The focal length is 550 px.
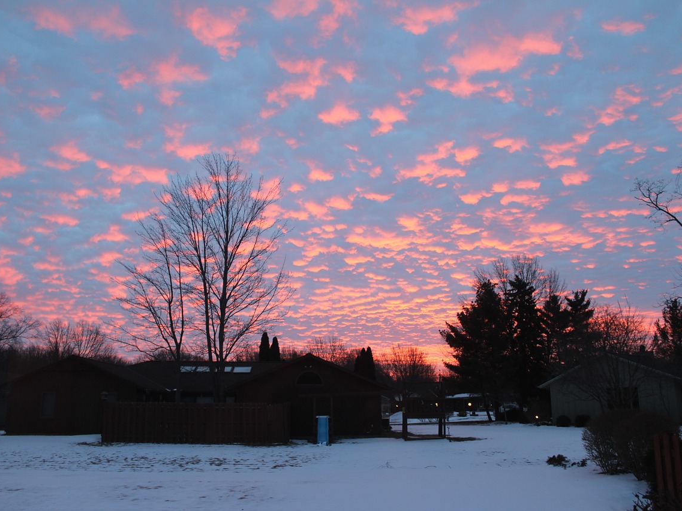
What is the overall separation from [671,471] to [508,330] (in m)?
40.2

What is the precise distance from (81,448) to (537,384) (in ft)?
120

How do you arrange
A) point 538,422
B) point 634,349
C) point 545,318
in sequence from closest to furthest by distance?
1. point 634,349
2. point 538,422
3. point 545,318

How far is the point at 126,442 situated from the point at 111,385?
617cm

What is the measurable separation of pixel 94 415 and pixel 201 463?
1494cm

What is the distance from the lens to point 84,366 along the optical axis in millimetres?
29117

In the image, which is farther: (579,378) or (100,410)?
(100,410)

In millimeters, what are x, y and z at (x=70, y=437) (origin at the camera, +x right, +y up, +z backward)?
(-13568, -9117, -27305)

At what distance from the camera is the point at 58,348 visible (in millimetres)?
78947

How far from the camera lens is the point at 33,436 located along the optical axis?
2755 centimetres

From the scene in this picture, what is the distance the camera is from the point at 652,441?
34.7ft

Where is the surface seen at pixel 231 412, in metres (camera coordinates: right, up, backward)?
(-4.96, -7.14, -24.75)

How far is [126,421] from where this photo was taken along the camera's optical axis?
24.4m

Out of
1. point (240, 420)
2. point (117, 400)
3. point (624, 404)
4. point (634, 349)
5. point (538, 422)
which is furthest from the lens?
point (538, 422)

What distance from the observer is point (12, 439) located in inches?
1004

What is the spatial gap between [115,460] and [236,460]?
3767 millimetres

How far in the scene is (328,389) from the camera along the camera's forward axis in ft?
97.8

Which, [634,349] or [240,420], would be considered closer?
[634,349]

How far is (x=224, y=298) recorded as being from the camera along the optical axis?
96.8ft

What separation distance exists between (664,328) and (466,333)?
16.4 metres

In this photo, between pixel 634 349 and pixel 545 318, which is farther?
pixel 545 318

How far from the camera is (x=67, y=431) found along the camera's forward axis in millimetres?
28553

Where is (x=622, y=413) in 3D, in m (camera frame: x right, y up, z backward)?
(6.21, -3.49, -12.06)
